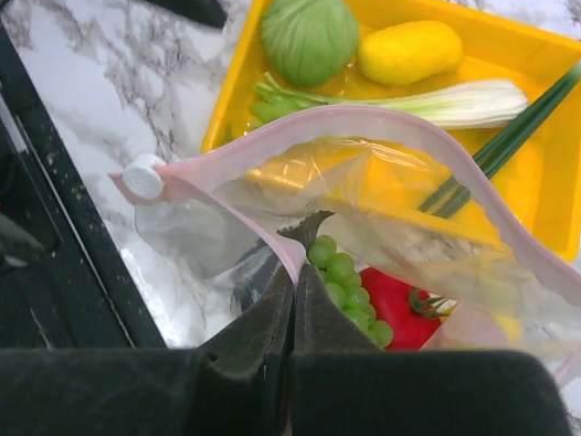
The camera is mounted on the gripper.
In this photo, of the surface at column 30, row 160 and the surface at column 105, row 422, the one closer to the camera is the surface at column 105, row 422.
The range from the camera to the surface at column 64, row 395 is 3 centimeters.
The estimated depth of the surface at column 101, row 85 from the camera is 48 centimeters.
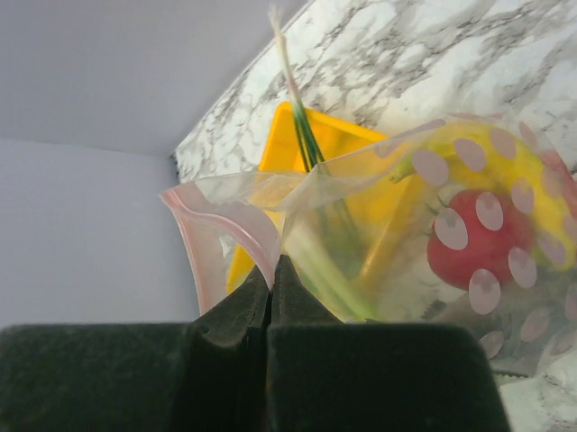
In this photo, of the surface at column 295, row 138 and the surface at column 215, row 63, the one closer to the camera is the surface at column 295, row 138.
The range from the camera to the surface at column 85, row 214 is 76 centimeters.
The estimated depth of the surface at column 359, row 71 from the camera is 50 centimeters.
